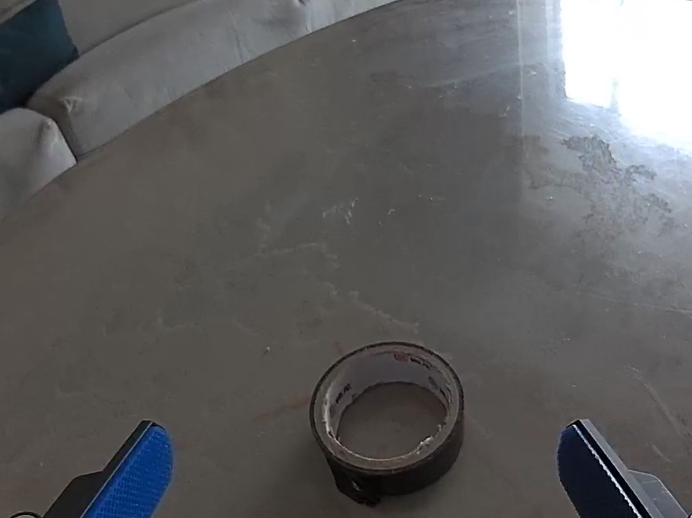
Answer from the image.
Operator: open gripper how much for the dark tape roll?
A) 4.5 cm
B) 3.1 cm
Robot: A
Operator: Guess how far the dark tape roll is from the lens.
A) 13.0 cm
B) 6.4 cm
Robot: A
